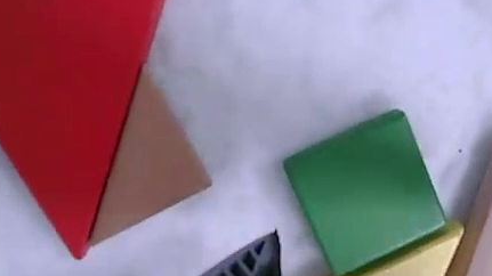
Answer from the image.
> Hey, how wide's the green square at (365, 191)? In centimeters, please. Number only.
3.4
> Compute the depth of the green square at (365, 191) in camera coordinates. In centimeters, please. Number only.
13.7
> What's the depth to the red triangle at (62, 56)? In centimeters, please. Number only.
11.9
> What is the Euclidean distance between the red triangle at (62, 56) and the green square at (365, 191)? In centimeters, please. Number only.
8.1
